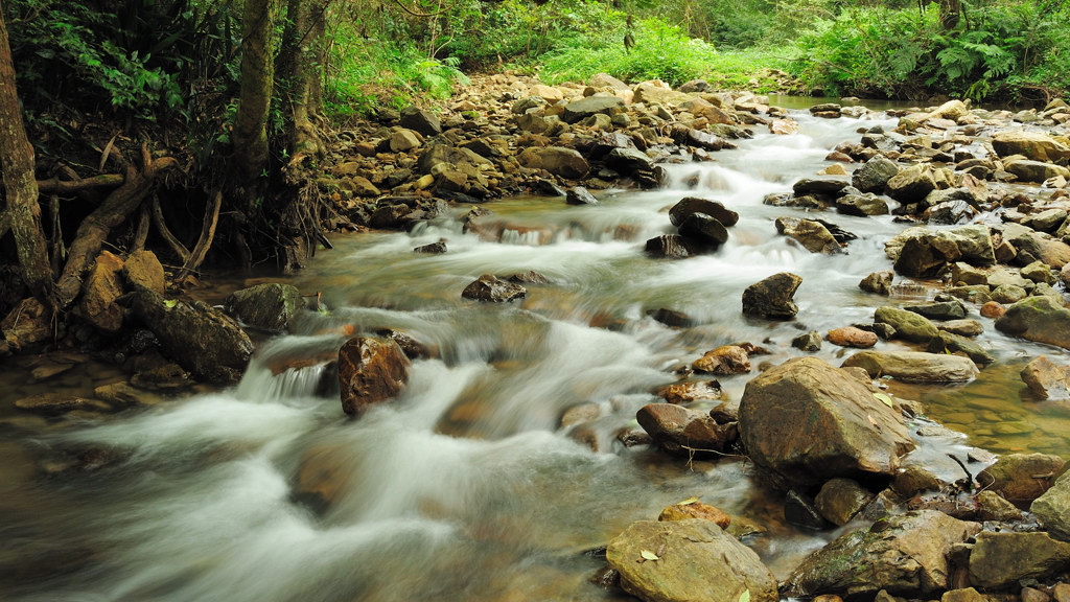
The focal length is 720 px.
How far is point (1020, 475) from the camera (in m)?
3.23
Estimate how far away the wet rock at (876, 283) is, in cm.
693.8
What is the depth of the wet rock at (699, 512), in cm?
343.8
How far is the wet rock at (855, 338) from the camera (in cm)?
550.4
